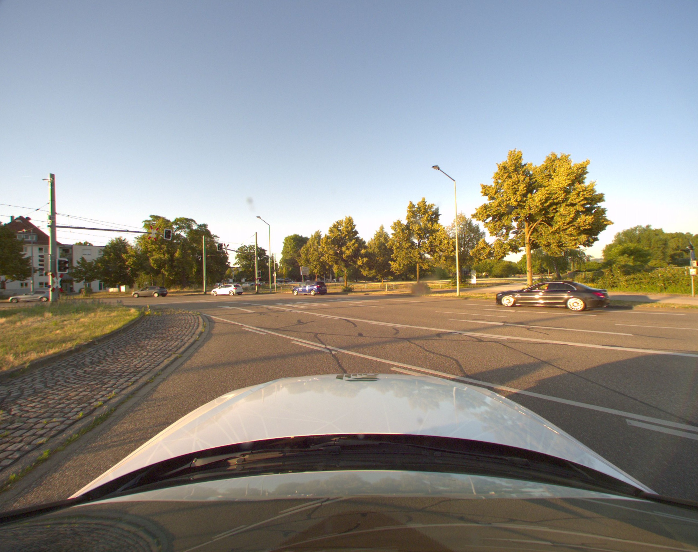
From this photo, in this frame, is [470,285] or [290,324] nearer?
[290,324]

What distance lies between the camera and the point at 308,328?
8312 mm

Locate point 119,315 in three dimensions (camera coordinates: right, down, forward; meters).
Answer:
(-9.77, 1.69, 10.91)

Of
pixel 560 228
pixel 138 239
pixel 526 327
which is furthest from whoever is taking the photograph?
pixel 138 239

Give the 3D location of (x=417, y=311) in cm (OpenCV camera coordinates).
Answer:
(303, 174, 1238)

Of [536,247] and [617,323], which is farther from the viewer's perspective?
[536,247]

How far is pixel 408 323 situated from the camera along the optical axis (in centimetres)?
920

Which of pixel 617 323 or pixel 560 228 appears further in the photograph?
pixel 560 228

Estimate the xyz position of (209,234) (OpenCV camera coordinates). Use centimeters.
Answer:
(-2622, -721, 4736)

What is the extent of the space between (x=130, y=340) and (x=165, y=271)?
39205mm

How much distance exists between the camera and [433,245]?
24.9 meters

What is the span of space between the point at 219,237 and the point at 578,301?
6435 centimetres

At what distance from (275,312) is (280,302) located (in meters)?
7.15

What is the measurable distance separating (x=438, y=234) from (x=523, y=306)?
11673 millimetres

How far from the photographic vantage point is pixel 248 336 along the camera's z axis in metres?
7.22

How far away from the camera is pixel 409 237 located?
25.1 meters

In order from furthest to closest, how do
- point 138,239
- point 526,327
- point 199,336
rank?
point 138,239 → point 526,327 → point 199,336

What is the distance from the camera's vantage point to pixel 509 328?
7880 mm

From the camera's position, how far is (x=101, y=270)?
46.2 m

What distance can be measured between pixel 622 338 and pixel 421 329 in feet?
15.8

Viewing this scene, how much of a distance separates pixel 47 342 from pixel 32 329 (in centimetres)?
340

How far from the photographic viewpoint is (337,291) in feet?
110

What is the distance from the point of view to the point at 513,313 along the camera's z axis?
1126 centimetres
